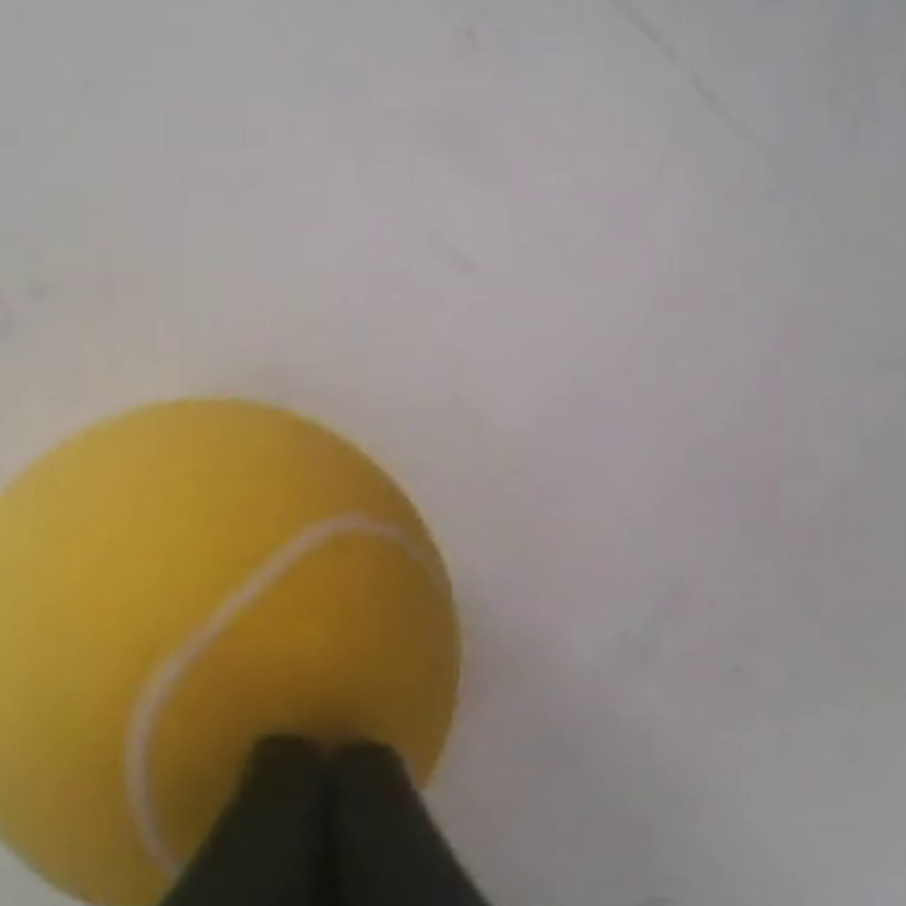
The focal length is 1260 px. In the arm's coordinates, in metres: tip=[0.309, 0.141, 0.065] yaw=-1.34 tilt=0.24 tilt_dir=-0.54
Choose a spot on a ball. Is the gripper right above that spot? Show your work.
Ball: at (196, 650)
Going straight down, the gripper lands at: (245, 661)
Gap right in the image ≈ -0.012 m
Gap up in the image ≈ 0.016 m
Image right, in the arm's axes = (cos(yaw), sin(yaw)) = (cos(-1.34), sin(-1.34)) = (0.229, -0.973)
Image up, in the arm's axes = (-sin(yaw), cos(yaw)) = (0.973, 0.229)
Move = gap right · image right + gap up · image up = -0.012 · (0.229, -0.973) + 0.016 · (0.973, 0.229) = (0.013, 0.015) m
Goal = tip + move = (0.309, 0.141) + (0.013, 0.015) = (0.322, 0.156) m
Length of the move = √(0.013² + 0.015²) = 0.01985 m
Lined up (within 0.02 m)? 0.01985 < 0.02, so yes
